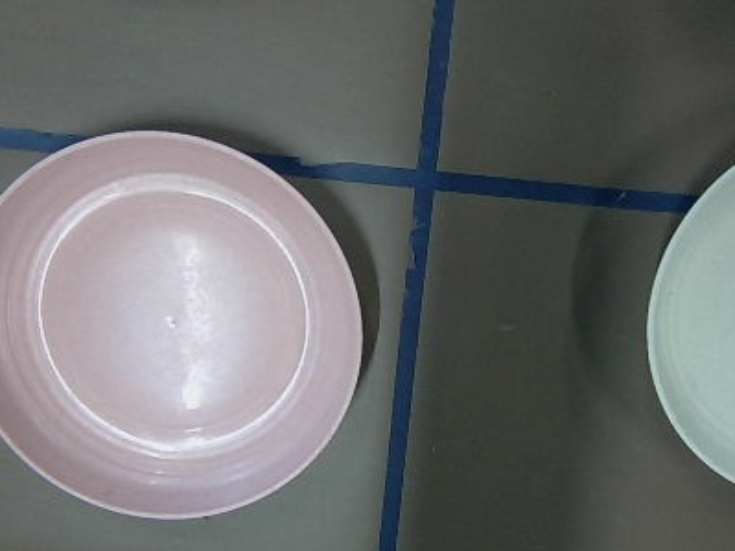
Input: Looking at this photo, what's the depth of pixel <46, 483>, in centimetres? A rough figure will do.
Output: About 48 centimetres.
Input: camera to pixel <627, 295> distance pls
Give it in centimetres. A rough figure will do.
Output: About 44 centimetres.
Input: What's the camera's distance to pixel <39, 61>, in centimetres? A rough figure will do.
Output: About 42 centimetres.
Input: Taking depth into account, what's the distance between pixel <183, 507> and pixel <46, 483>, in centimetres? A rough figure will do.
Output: About 8 centimetres.
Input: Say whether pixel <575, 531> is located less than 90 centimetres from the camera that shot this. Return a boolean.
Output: True
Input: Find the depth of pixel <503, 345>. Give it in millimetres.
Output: About 447 millimetres.
